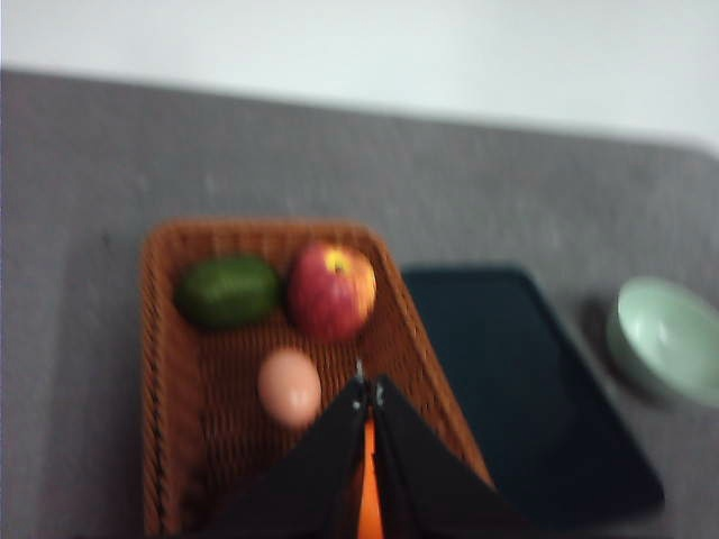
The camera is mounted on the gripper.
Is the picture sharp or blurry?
Somewhat blurry
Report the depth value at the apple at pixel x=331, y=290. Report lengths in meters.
0.381 m
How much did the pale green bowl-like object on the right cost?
Can't tell from the photo
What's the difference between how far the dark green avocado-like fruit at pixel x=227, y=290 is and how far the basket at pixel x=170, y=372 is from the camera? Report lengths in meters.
0.050 m
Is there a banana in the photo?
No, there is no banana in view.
